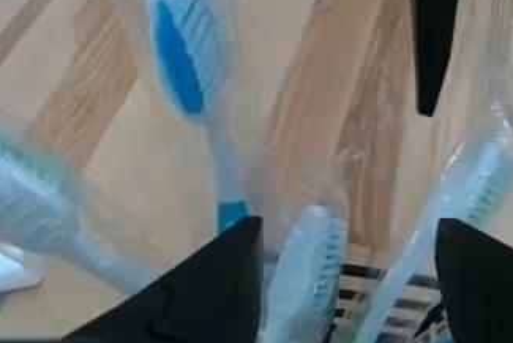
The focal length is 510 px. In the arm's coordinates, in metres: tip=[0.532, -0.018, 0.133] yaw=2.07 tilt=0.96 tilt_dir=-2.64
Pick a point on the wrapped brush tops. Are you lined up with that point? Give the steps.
Wrapped brush tops: pixel (310, 266)
Going straight down, the gripper lands at: (342, 286)
Gap right in the image: about -0.008 m
Gap up in the image: about 0.003 m
Image right, in the arm's axes = (cos(yaw), sin(yaw)) = (cos(2.07), sin(2.07)) = (-0.479, 0.878)
Image up, in the arm's axes = (-sin(yaw), cos(yaw)) = (-0.878, -0.479)
Move = gap right * image right + gap up * image up = -0.008 * (-0.479, 0.878) + 0.003 * (-0.878, -0.479) = (0.001, -0.008) m
New position = tip + move = (0.532, -0.018) + (0.001, -0.008) = (0.533, -0.026) m
Length of the move = sqrt(0.001^2 + (-0.008)^2) = 0.008 m
Lined up (within 0.02 m)? 0.008 < 0.02, so yes
